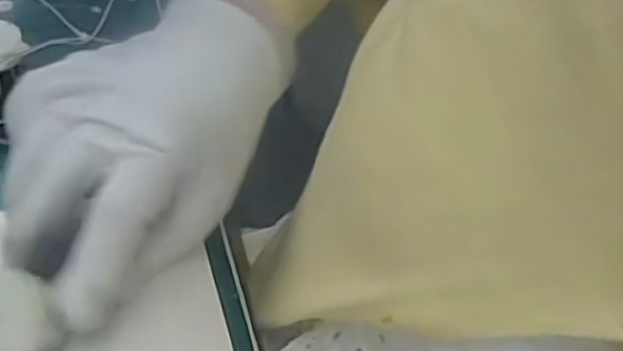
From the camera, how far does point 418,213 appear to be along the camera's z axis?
0.225 metres

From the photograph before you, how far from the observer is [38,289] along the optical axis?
0.824 ft

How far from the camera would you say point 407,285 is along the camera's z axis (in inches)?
8.99

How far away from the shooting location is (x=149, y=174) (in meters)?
0.258

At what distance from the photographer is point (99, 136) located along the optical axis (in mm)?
258

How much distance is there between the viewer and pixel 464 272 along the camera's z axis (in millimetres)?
214

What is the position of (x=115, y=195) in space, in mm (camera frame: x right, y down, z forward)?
(-73, 7, 256)

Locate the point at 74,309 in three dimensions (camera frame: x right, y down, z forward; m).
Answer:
(-0.088, 0.050, 0.257)

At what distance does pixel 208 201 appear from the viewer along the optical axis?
29.0 centimetres

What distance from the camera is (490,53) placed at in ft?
0.685

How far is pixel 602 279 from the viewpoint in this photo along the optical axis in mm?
191
